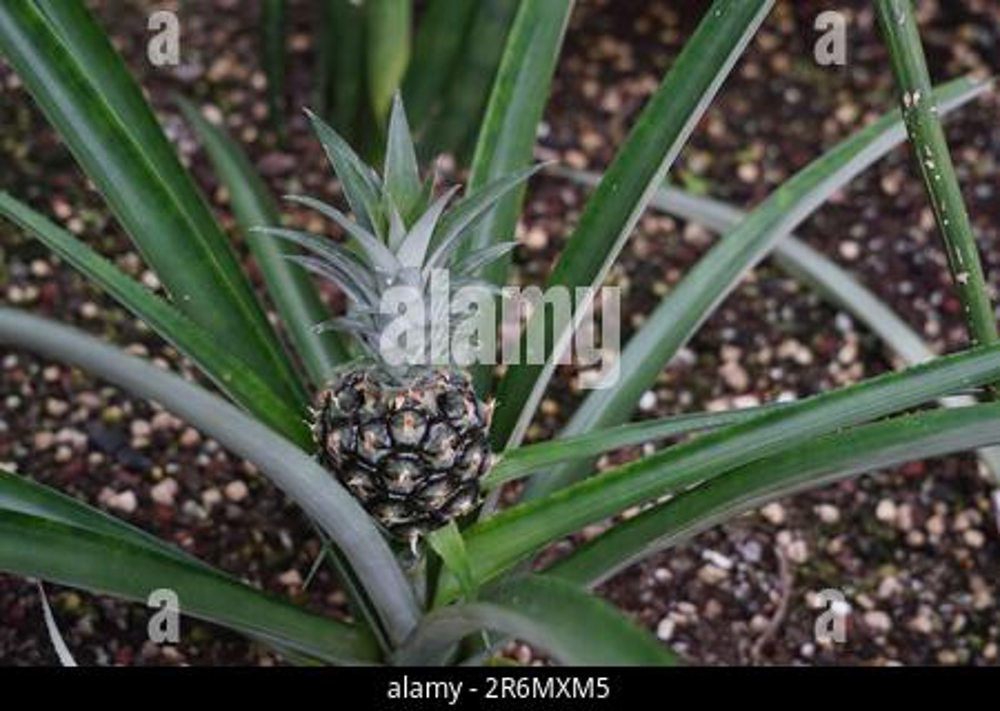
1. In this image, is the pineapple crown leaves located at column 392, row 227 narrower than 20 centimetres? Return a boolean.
true
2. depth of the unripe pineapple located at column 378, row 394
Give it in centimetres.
It's 109.2 centimetres away.
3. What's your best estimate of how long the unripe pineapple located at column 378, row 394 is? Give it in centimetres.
21.7 centimetres or so.
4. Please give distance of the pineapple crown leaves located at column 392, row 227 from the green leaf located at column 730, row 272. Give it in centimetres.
Close to 25.6 centimetres.
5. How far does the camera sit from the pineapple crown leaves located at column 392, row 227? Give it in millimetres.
About 1045 millimetres from the camera.
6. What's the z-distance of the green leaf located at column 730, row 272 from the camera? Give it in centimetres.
Maybe 122.9 centimetres.
